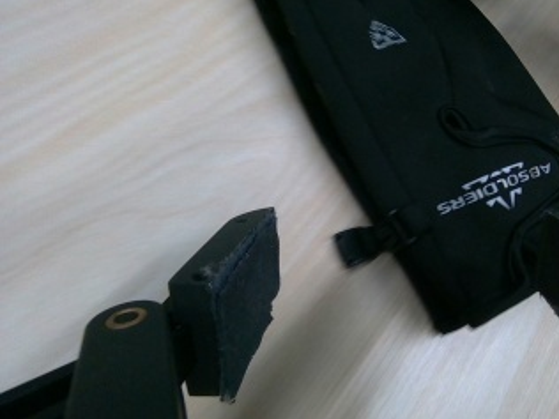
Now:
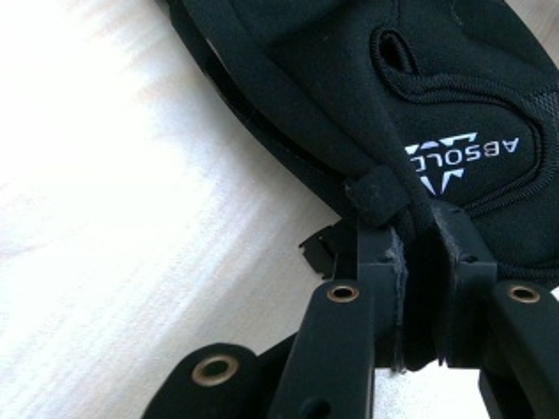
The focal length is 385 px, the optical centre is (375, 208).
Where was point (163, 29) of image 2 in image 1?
[272, 57]
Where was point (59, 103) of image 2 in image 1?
[196, 107]
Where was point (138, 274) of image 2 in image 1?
hidden
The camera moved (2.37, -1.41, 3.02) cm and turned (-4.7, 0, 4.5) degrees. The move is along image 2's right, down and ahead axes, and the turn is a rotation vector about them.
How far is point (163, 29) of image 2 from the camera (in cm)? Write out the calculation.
Match in image 1: (272, 57)
Lens distortion: small
With the camera's turn undone = (272, 57) rotated by (4.7, 0, -4.5) degrees = (255, 28)
Disparity in x = 255 - 163 = 92 px
Pixels from centre = 255 - 375 = -120 px
Depth = (focal length * move right - pixels from centre * move ahead) / disparity = (385 * 2.37 - (-120) * 3.02) / 92 = (912.45 - (-362.4)) / 92 = 1274.85 / 92 = 13.9 cm
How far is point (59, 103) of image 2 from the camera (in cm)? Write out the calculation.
Match in image 1: (196, 107)
Lens distortion: small
With the camera's turn undone = (196, 107) rotated by (4.7, 0, -4.5) degrees = (183, 87)
Disparity in x = 183 - 59 = 124 px
Pixels from centre = 183 - 375 = -192 px
Depth = (focal length * move right - pixels from centre * move ahead) / disparity = (385 * 2.37 - (-192) * 3.02) / 124 = (912.45 - (-579.84)) / 124 = 1492.29 / 124 = 12.0 cm
